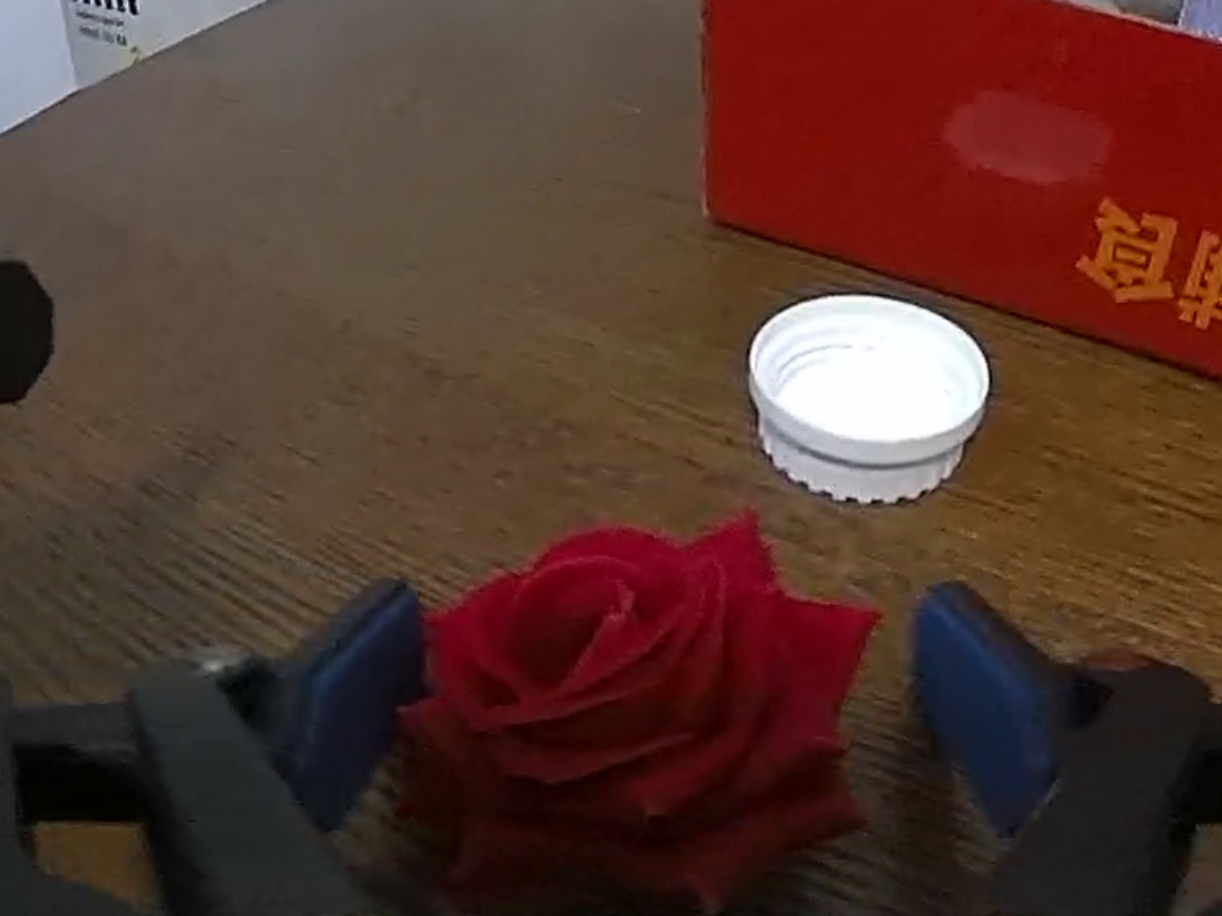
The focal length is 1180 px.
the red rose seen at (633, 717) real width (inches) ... 2
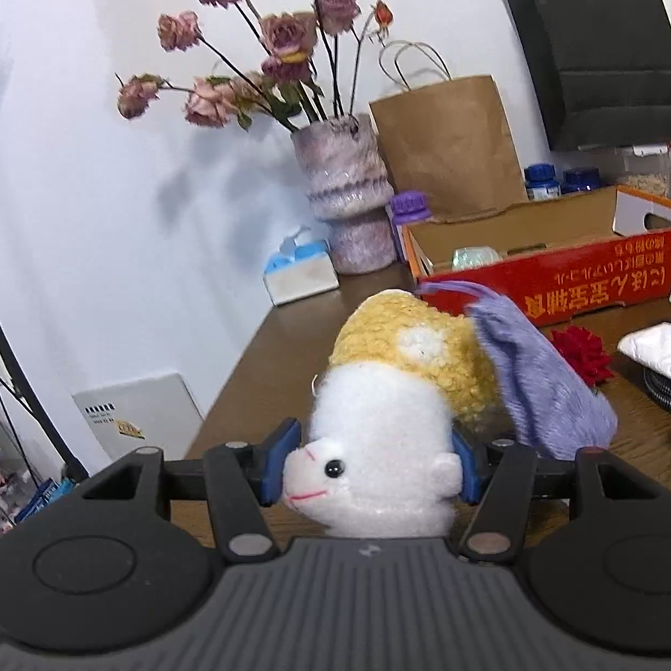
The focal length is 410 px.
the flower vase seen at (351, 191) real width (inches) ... 5
